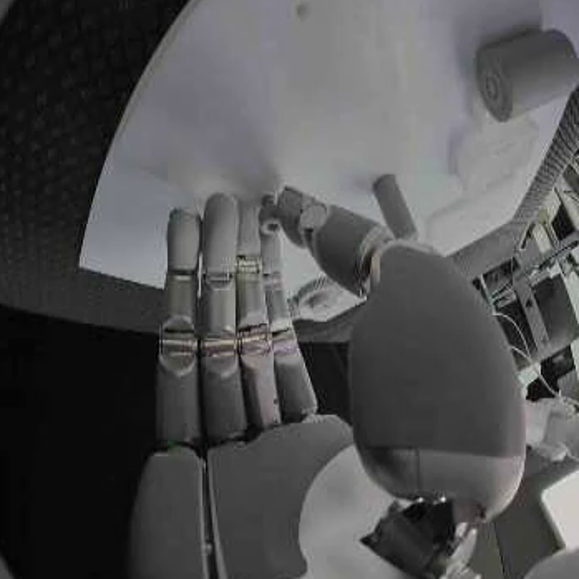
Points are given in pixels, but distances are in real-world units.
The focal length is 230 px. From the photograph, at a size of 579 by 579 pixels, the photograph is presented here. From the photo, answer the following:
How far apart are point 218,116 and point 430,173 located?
152mm

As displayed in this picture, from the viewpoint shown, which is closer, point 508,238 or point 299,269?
point 299,269

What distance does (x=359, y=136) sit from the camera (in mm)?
109

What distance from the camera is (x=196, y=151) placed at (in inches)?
3.82

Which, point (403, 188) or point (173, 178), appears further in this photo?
point (403, 188)

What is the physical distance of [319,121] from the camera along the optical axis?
9.9 centimetres

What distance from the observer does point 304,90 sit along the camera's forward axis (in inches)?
3.30

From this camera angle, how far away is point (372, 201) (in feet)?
0.522

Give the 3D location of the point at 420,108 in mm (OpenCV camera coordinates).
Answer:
(71, -83, 95)

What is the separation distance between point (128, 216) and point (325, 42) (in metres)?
0.130

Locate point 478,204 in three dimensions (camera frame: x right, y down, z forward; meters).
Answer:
(0.200, -0.074, 0.175)

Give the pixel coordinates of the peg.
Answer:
(398, 204)

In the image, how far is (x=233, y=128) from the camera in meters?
0.093

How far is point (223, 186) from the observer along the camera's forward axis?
11.9 cm

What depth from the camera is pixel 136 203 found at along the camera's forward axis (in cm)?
11.2

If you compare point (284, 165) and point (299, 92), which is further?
point (284, 165)

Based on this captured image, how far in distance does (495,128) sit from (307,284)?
22.4 cm

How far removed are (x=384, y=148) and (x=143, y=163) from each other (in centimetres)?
13.5
